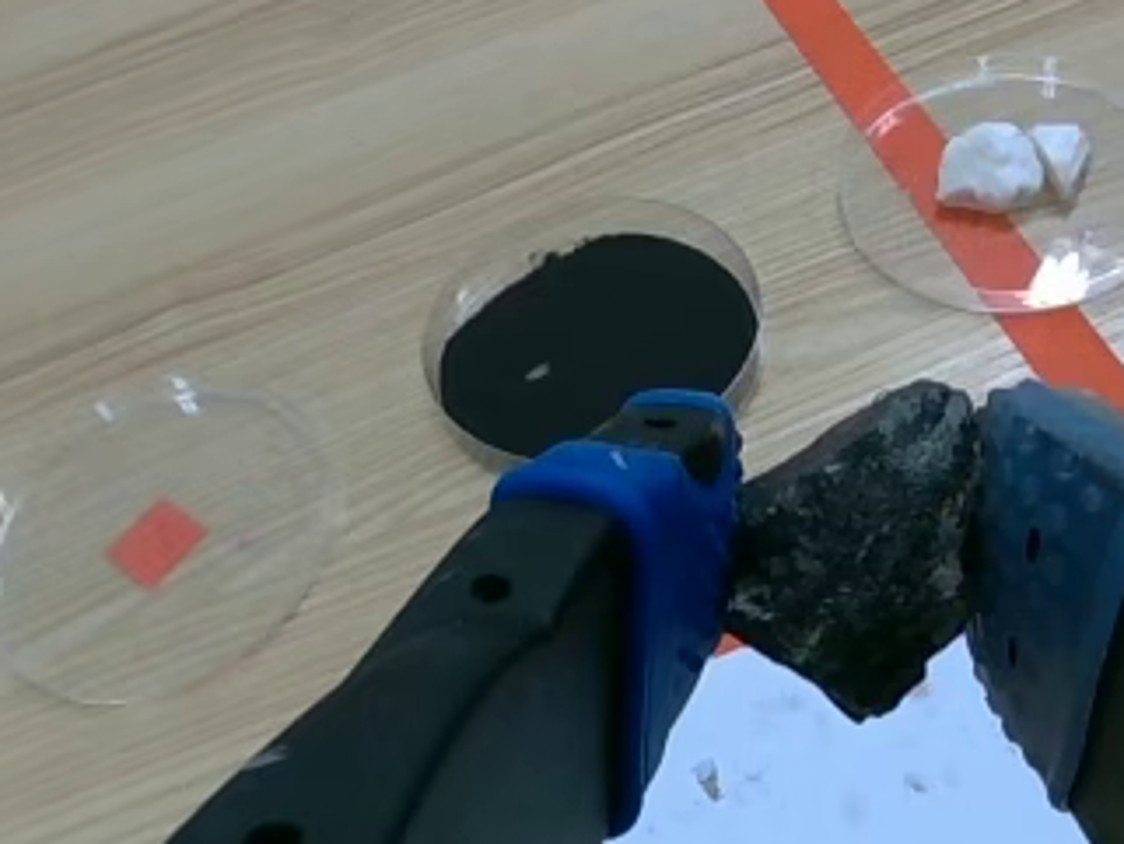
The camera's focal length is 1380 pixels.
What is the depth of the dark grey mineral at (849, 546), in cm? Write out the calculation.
Real size ≈ 2.1 cm
Opposite edges: (741, 541), (964, 553)
Size in pixels = sqrt((964 - 741)^2 + (553 - 541)^2) = 223 px
Depth = focal length * real size / size in pixels = 1380 * 2.1 / 223 = 13.0 cm
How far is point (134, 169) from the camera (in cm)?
42.1
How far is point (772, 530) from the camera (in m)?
0.13
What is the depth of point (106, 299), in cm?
38.9
